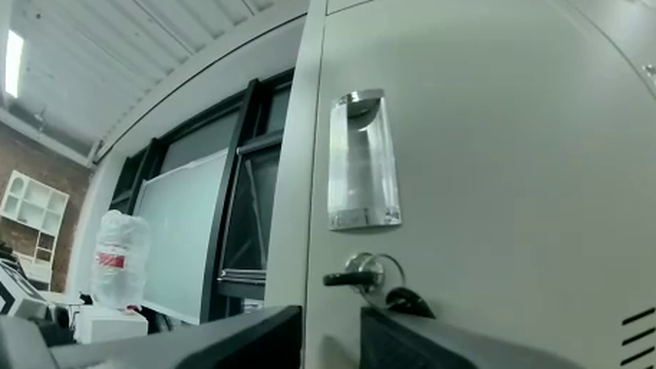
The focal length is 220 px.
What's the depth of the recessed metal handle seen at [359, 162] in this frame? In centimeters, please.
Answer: 13.8 centimeters
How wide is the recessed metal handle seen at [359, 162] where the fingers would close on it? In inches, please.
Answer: 1.7 inches
